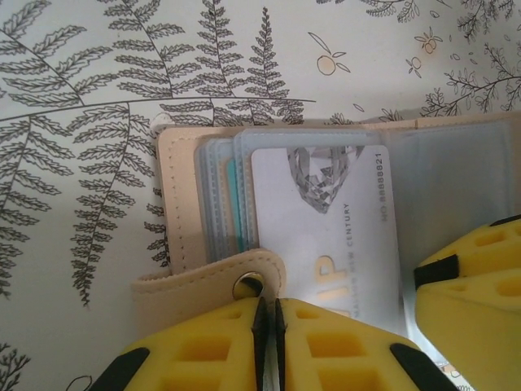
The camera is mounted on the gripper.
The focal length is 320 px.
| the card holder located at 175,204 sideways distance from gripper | Left by 2.8 centimetres. |
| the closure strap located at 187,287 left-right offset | Left by 2.3 centimetres. |
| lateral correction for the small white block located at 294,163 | No small white block in this image. |
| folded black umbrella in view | N. |
